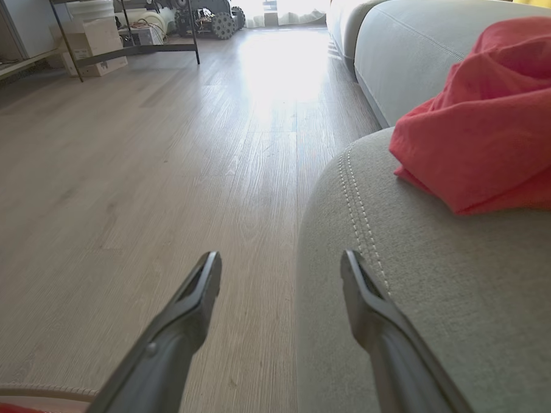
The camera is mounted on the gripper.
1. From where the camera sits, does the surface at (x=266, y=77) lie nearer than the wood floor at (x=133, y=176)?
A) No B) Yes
A) No
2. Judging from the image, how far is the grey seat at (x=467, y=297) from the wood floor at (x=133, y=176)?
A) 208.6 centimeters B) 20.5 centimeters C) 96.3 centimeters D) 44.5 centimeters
C) 96.3 centimeters
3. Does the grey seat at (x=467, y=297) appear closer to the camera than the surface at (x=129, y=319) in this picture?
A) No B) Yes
B) Yes
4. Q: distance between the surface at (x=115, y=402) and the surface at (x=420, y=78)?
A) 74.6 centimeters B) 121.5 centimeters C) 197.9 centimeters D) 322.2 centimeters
A) 74.6 centimeters
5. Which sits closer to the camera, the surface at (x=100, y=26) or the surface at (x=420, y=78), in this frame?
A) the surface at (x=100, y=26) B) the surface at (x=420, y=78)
B) the surface at (x=420, y=78)
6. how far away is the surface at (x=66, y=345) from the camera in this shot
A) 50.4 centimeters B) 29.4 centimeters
A) 50.4 centimeters
